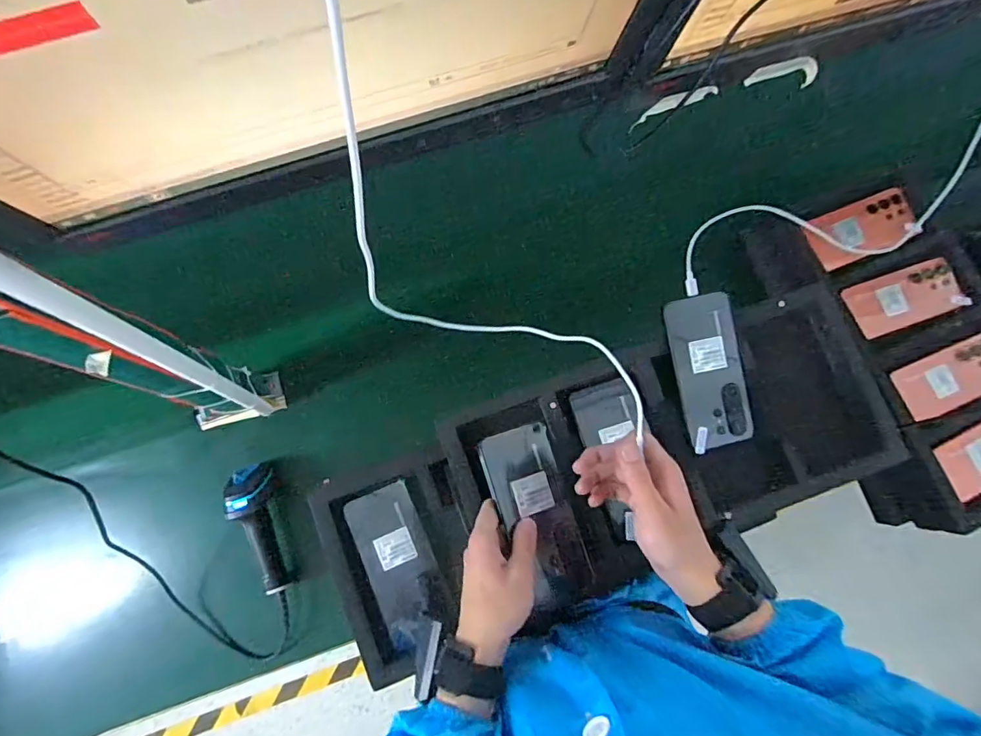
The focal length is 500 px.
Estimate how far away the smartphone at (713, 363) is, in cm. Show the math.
Edge pixels: (694, 295), (725, 445)
Actual size across the line of sight ≈ 17.4 cm
Apparent size = sqrt((725 - 694)^2 + (445 - 295)^2) = 153 px
Depth = focal length * actual size / apparent size = 500 * 17.4 / 153 = 56.9 cm
